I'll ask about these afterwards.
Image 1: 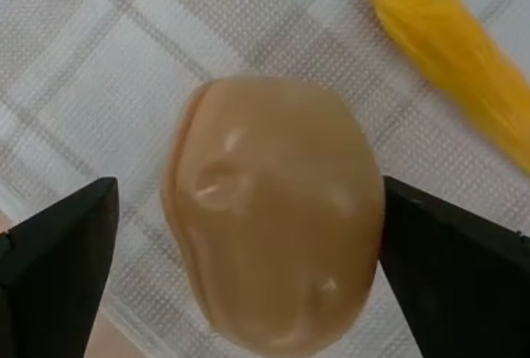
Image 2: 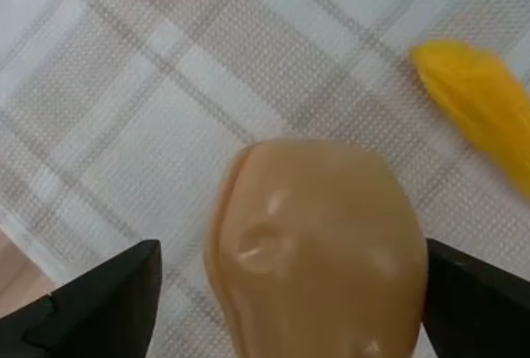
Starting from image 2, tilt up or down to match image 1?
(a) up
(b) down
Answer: b
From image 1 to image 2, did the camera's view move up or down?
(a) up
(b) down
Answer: a
